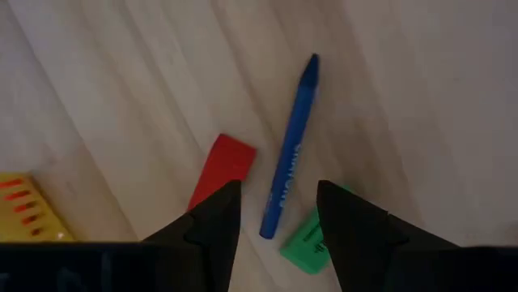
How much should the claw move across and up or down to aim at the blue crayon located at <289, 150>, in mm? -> right by 3 millimetres, then up by 13 millimetres
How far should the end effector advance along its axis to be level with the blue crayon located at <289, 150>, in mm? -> 17 millimetres
